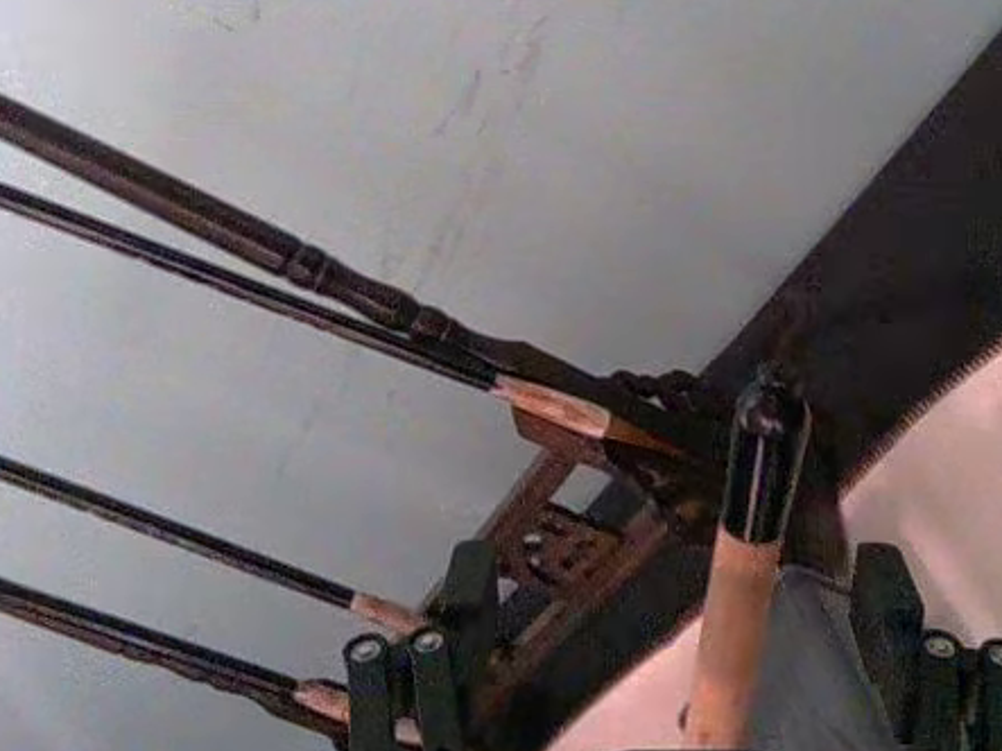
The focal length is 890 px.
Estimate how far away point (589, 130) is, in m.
0.414
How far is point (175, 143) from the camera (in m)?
0.425
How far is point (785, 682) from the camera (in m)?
0.227
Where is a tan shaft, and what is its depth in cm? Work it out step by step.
Location: (743, 568)
Endpoints: (703, 638), (763, 648)
Apparent size = √((763 - 703)² + (648 - 638)²) = 61 px
Physical size ≈ 1.3 cm
Depth = focal length × physical size / apparent size = 890 × 1.3 / 61 = 19.0 cm
